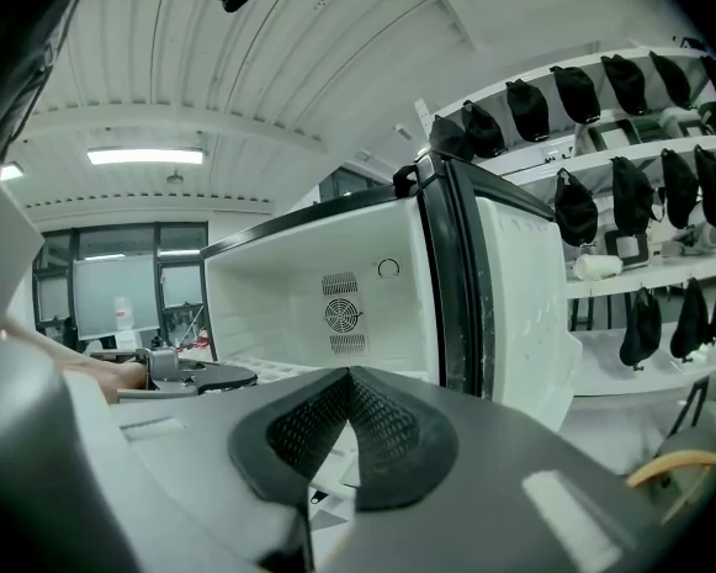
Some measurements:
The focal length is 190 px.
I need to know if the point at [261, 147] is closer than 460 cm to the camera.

yep

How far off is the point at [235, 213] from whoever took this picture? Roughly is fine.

3.23 m

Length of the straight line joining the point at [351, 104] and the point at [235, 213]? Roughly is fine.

3.03 m

